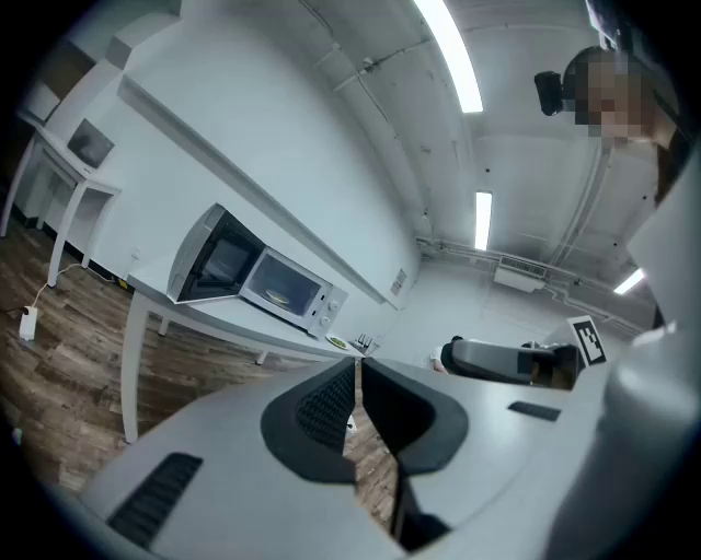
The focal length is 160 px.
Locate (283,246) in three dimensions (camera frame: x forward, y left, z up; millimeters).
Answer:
(1713, 751, 373)

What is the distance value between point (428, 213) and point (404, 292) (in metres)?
1.823

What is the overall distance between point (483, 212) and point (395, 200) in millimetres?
1421

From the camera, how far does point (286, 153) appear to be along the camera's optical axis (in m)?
1.338

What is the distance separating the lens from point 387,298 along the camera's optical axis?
10.877ft

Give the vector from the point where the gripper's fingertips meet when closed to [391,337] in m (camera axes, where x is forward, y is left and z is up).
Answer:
(3.496, -0.893, -1.245)

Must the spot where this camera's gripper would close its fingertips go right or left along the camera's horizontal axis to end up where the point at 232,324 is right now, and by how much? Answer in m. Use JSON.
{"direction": "left", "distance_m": 0.342}

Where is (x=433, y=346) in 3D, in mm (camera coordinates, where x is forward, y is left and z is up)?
(3056, -1655, -1342)

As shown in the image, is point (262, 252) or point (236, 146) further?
point (236, 146)

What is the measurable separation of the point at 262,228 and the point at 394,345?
3341 mm

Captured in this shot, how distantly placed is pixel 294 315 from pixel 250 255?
31.2 cm

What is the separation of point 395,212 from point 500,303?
2.778 metres

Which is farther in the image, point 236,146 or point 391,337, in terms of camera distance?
point 391,337

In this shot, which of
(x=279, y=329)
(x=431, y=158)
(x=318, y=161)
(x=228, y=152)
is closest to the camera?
(x=279, y=329)

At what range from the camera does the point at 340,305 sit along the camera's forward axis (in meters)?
0.726

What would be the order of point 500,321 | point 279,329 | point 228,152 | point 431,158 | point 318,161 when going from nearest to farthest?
point 279,329
point 228,152
point 318,161
point 431,158
point 500,321

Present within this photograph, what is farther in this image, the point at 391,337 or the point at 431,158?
the point at 391,337

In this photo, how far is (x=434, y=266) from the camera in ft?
12.536

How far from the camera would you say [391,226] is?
109.16 inches

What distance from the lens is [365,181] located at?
209.8 centimetres

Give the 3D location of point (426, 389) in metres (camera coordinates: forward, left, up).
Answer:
(0.062, -0.033, -0.048)

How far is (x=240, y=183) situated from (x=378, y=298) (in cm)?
284.4

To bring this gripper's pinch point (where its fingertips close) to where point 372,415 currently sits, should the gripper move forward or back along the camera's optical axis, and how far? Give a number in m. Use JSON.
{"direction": "back", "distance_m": 0.024}

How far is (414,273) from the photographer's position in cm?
387.2

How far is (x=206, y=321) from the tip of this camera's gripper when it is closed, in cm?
46.6

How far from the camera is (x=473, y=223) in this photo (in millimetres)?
2441

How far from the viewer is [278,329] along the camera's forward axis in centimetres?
56.9
